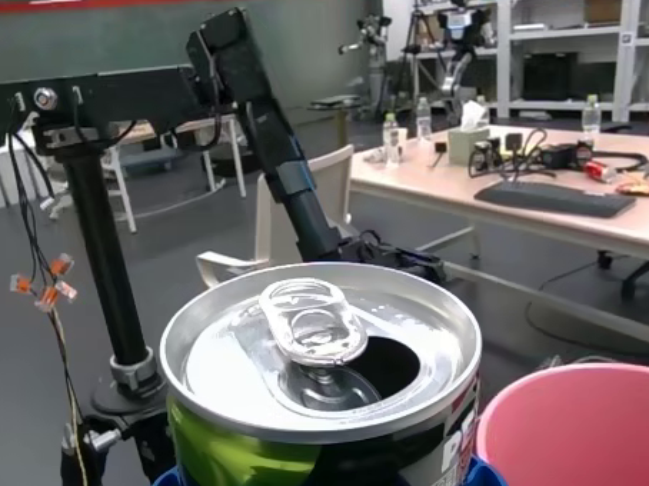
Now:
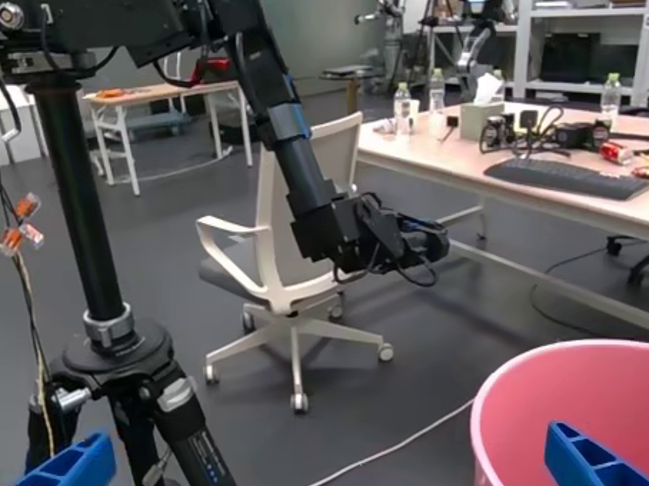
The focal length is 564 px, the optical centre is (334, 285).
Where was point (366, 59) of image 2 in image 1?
[352, 87]
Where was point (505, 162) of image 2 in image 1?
[494, 185]
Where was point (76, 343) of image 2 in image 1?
[102, 387]
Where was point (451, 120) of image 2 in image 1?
[439, 146]
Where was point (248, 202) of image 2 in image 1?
[244, 233]
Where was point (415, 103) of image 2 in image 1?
[403, 131]
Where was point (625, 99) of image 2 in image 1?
[606, 114]
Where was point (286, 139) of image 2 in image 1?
[294, 193]
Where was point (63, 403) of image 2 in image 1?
[96, 444]
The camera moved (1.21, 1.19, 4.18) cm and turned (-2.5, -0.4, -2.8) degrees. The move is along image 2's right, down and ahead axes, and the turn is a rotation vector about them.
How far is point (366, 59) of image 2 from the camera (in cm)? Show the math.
Same point in image 1: (352, 87)
Lens distortion: small
Without the rotation = (352, 87) rotated by (2.5, 0.4, 2.8) degrees = (367, 60)
Shift in x = 367 - 366 = 1 px, too small to triangulate
Depth by eye: about 764.1 cm
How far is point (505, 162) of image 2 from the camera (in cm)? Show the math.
Same point in image 1: (494, 185)
Lens distortion: small
Without the rotation = (494, 185) rotated by (2.5, 0.4, 2.8) degrees = (505, 167)
Shift in y = 167 - 162 = 5 px, too small to triangulate
Depth by eye: about 175.8 cm
